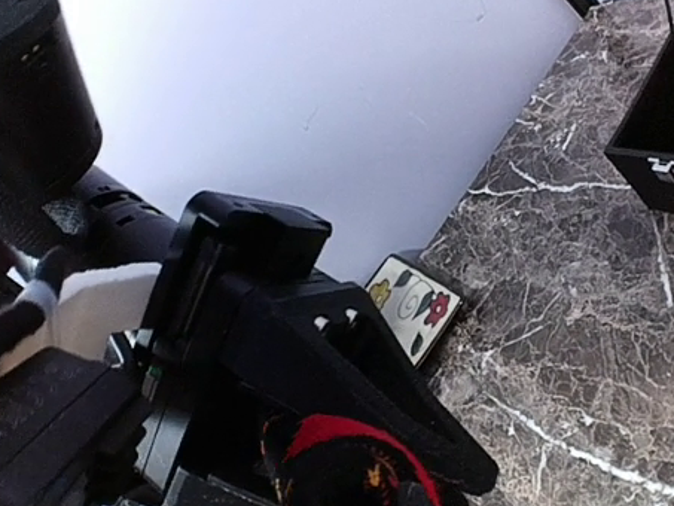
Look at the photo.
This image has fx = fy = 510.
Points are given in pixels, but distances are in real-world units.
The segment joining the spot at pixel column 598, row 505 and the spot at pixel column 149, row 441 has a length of 29 cm.
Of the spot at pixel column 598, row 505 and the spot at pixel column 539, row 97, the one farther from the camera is the spot at pixel column 539, row 97.
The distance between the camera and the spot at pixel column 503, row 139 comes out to 65 cm.
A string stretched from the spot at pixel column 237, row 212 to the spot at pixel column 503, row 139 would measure 59 cm.
